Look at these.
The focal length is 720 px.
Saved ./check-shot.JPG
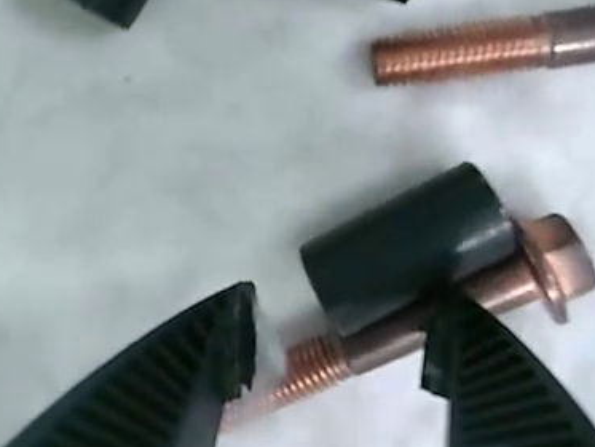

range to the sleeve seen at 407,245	11.7cm.
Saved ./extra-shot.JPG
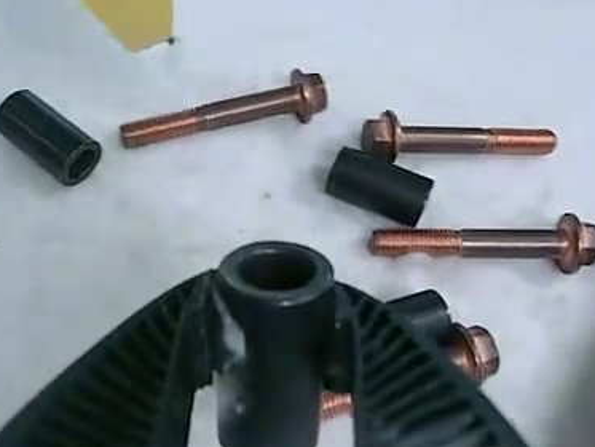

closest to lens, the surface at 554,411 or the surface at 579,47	The surface at 554,411.
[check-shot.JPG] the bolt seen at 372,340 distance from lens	12.6cm.
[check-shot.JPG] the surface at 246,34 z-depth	12.0cm.
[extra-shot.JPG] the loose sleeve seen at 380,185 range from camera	23.4cm.
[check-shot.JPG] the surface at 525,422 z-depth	9.4cm.
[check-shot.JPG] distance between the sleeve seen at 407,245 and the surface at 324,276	1.5cm.
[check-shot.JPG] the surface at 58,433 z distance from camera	9.2cm.
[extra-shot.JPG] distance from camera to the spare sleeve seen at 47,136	22.8cm.
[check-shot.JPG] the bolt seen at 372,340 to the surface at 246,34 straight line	5.7cm.
